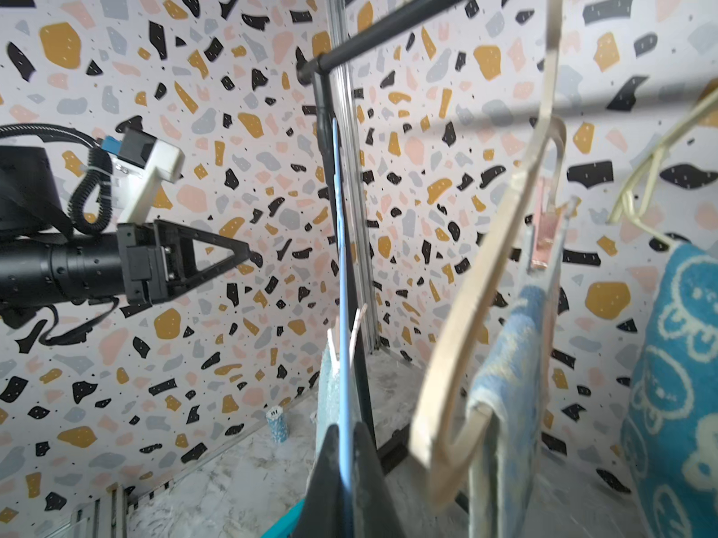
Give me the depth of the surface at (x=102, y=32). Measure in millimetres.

511

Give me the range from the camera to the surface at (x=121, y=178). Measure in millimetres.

278

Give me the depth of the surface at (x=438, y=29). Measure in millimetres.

574

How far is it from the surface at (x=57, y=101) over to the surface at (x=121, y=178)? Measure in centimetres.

40.4

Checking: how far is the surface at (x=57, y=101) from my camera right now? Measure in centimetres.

49.2

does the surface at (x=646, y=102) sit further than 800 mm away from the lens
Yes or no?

No.

